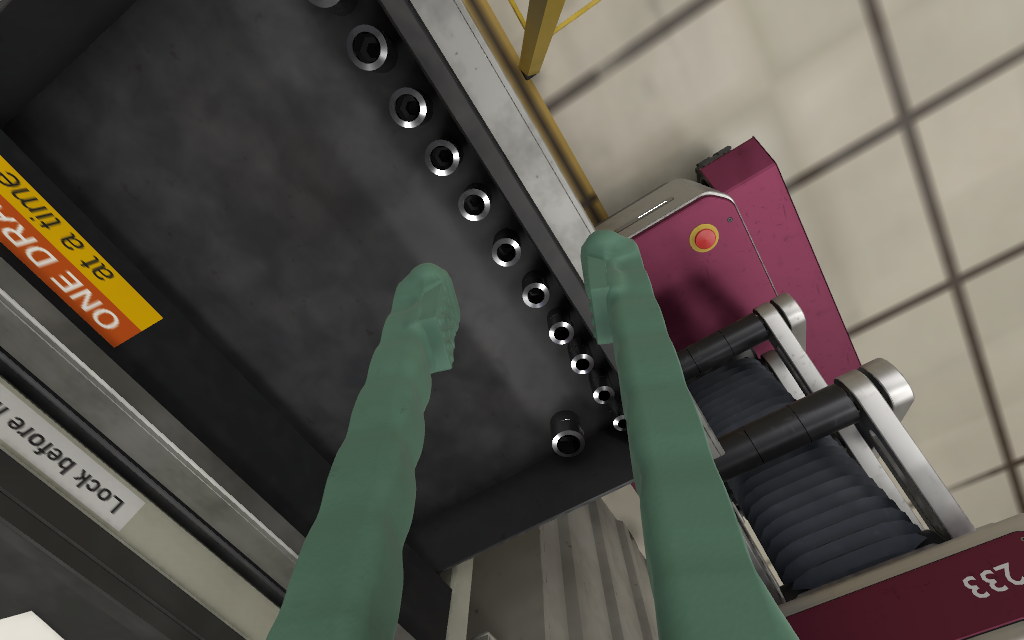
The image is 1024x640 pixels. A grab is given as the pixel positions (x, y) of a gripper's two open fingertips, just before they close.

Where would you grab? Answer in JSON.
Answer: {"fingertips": [[451, 187], [499, 209]]}

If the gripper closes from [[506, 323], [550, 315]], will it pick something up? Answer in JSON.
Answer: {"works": false, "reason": "finger_hits_object"}

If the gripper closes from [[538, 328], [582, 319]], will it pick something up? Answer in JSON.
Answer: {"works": true}

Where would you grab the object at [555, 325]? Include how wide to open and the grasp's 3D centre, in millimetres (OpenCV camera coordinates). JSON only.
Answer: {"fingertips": [[537, 324], [580, 315]], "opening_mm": 45, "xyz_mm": [48, 0, 505]}

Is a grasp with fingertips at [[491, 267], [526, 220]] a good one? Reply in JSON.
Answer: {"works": true}

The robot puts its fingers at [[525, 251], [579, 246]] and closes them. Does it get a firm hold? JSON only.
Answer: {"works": false, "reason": "finger_hits_object"}

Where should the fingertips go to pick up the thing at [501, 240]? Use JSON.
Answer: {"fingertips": [[482, 241], [531, 244]]}

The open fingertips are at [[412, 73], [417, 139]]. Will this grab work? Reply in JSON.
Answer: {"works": true}

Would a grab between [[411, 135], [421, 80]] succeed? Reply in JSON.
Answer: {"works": true}

